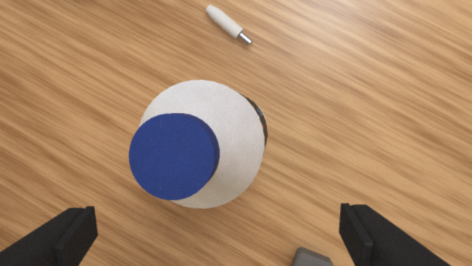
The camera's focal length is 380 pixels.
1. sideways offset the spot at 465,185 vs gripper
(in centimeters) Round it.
right by 17
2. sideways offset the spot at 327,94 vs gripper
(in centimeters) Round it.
right by 7
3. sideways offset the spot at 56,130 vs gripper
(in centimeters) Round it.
left by 14
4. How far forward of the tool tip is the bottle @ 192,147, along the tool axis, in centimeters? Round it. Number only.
2
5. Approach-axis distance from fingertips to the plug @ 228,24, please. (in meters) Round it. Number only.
0.18
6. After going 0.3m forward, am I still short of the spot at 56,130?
no
